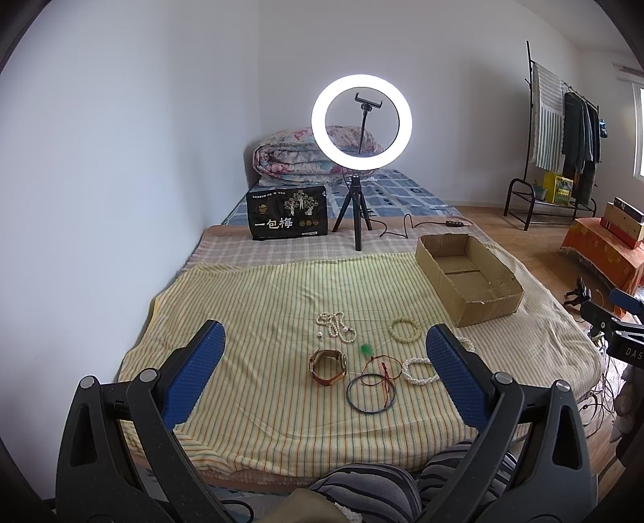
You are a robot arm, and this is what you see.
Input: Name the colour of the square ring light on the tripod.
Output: The ring light is round, and it glows white.
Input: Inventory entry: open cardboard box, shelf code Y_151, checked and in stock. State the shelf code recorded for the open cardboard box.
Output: The shelf code recorded for the open cardboard box is Y_151.
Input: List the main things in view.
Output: In view are a lit ring light, a black printed bag, an open cardboard box, a watch, bracelets and beaded jewellery, a folded quilt, a clothes rack and two black gripper arms with blue pads.
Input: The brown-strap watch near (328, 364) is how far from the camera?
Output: About 36.0 cm.
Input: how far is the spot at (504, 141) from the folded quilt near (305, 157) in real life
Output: I get 188.0 cm.
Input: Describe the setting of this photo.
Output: It is a white-walled bedroom with a wooden floor, seen from the foot of a bed.
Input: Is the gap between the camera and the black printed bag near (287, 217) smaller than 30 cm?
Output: nope
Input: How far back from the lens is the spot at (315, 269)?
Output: About 58.6 cm.
